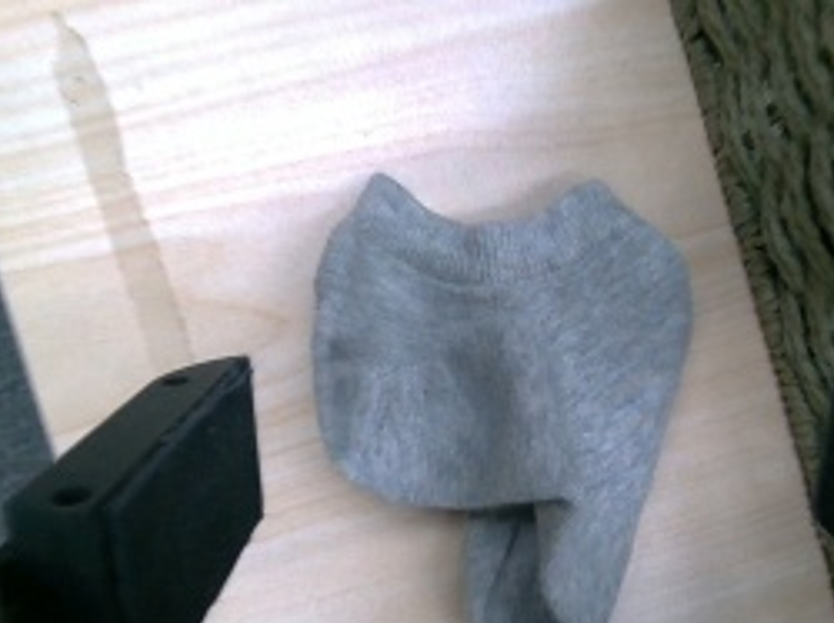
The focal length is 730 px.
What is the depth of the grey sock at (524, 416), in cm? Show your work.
Real size ≈ 8.2 cm
Edge pixels: (315, 360), (657, 453)
Size in the image = sqrt((657 - 315)^2 + (453 - 360)^2) = 354 px
Distance = focal length * real size / size in the image = 730 * 8.2 / 354 = 16.9 cm
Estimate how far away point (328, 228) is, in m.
0.17
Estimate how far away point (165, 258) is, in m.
0.17
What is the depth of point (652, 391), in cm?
16.8
